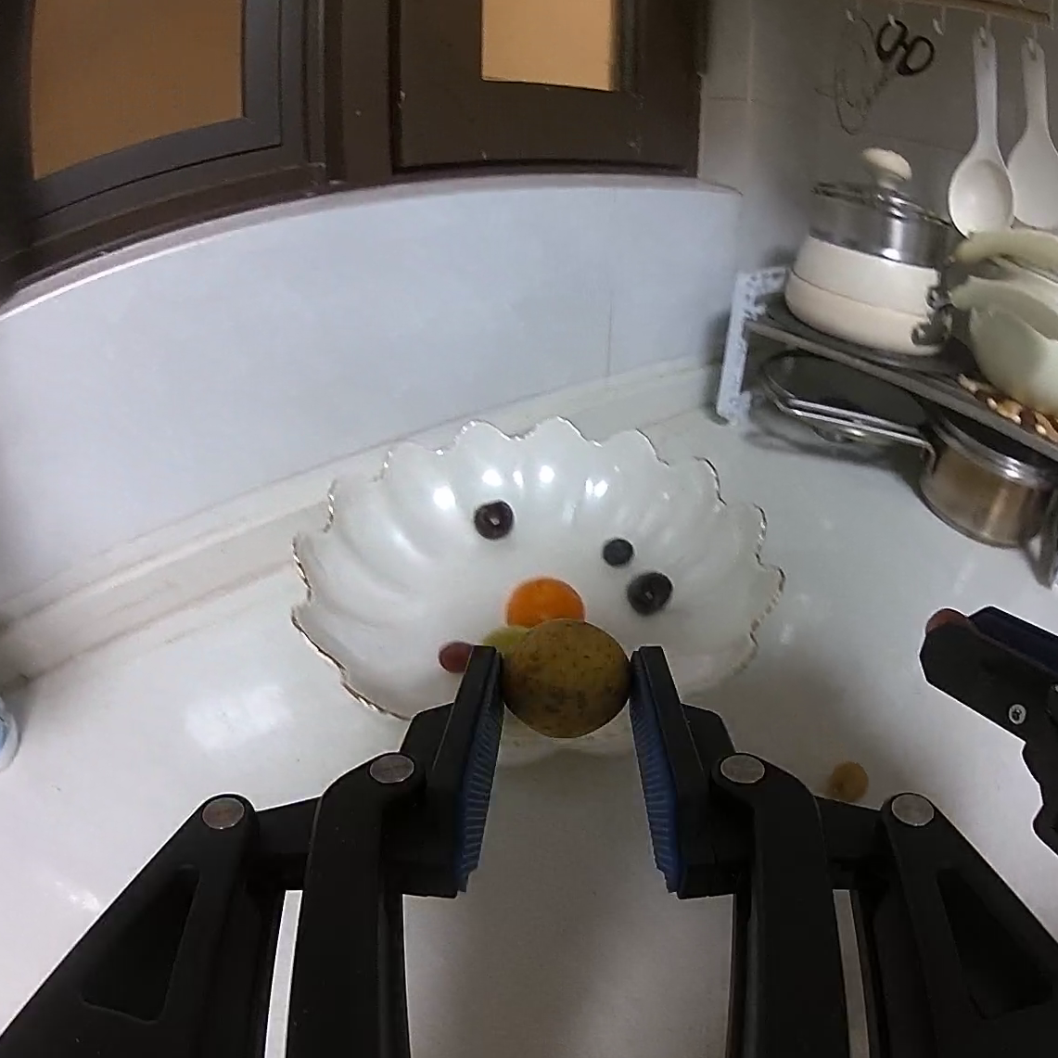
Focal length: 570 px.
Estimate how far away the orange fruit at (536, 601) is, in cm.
33.0
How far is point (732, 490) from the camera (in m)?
0.498
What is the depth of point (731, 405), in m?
0.574
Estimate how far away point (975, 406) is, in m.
0.382
